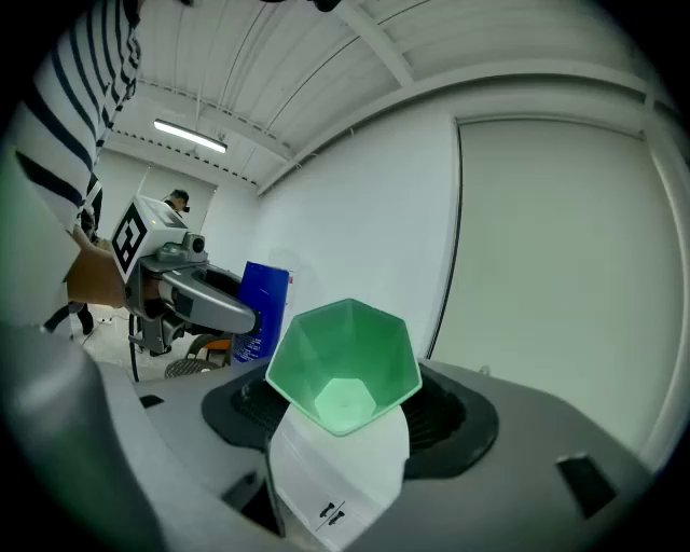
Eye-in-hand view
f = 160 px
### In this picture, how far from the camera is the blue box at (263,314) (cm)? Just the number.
14.2

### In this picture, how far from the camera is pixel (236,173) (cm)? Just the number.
296.3

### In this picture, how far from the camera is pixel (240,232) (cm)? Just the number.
341.4

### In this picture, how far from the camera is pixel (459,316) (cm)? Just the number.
66.3

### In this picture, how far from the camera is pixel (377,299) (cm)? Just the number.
83.6

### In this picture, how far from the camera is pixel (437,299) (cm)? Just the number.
67.9

